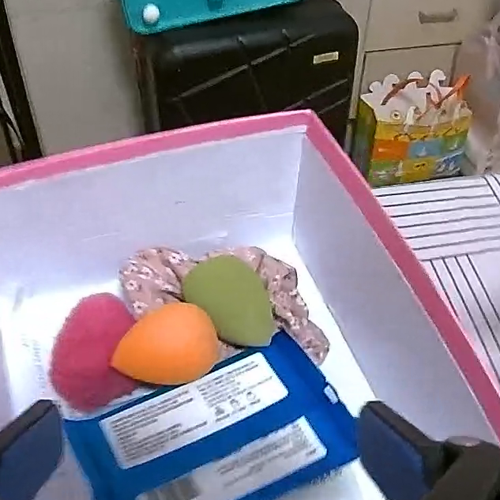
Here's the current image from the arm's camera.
Operator: Which direction, left or right, would a camera pan that heads away from the orange sponge at column 171, row 346?
Robot: Right.
Operator: Taking min over x of the image's centre point and the orange sponge at column 171, row 346, which would be picked, the centre or the object?
Robot: The object.
